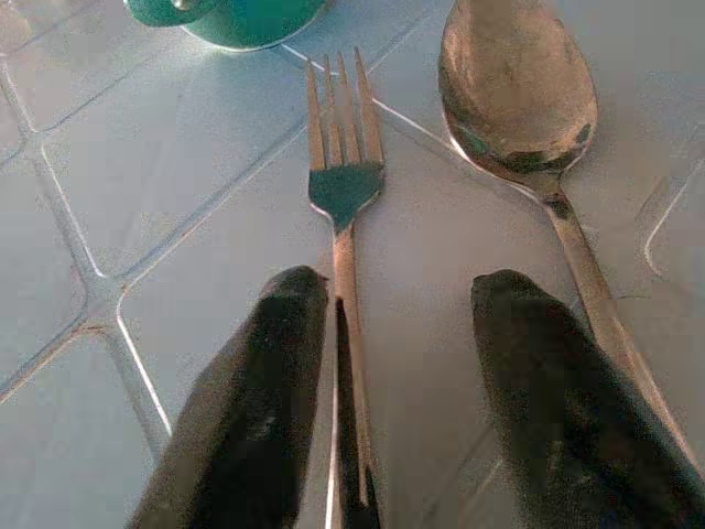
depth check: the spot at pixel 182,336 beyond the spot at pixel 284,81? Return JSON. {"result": false}
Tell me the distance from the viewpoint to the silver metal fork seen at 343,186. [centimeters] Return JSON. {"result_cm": 12.2}
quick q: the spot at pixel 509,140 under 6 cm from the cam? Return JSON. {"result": false}
